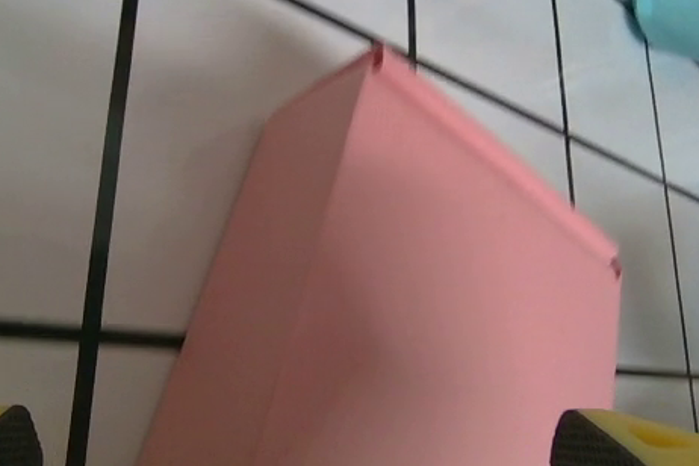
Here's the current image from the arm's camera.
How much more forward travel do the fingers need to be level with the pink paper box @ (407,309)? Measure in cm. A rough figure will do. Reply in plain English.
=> The pink paper box is 4 cm ahead.
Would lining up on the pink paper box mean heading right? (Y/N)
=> Y
